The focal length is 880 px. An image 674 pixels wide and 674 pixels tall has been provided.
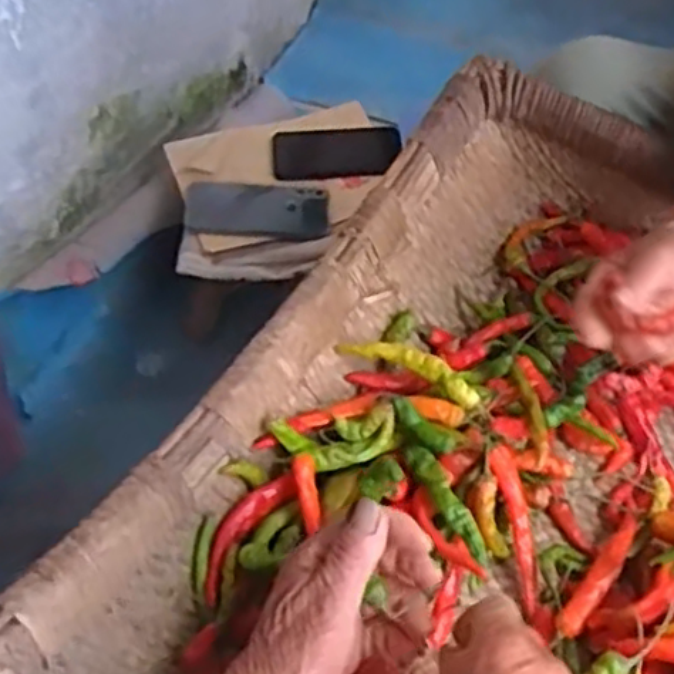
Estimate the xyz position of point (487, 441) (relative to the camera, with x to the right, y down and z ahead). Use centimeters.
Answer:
(9.6, 6.6, 55.5)

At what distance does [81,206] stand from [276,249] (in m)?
0.249

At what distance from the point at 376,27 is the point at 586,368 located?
1149mm

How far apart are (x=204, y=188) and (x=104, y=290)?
0.193 metres

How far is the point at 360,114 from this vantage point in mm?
1131

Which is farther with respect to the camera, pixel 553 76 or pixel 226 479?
pixel 553 76

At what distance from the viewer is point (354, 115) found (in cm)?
113.0

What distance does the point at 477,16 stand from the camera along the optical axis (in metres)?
1.644

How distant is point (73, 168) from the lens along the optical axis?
103.0 centimetres

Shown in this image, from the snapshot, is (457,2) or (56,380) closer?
(56,380)

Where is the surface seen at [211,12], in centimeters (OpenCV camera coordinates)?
(-17.2, -44.6, 119.7)

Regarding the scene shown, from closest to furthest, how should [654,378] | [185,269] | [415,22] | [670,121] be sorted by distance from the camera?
[654,378]
[670,121]
[185,269]
[415,22]

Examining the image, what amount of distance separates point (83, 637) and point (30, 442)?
2.061 feet

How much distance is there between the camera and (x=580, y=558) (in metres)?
0.569

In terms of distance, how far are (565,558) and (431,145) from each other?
323 mm

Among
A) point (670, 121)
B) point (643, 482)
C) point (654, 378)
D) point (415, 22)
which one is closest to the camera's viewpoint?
point (643, 482)

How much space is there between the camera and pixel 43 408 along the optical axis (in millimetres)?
1069

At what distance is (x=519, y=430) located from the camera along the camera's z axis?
582mm

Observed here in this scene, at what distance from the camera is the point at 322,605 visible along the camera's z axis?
16.00 inches

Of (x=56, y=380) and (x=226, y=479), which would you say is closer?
(x=226, y=479)

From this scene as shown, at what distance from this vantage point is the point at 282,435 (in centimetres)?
54.6

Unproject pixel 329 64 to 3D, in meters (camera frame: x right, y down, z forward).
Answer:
(-0.014, -0.494, 1.573)

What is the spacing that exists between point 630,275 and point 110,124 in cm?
73.9
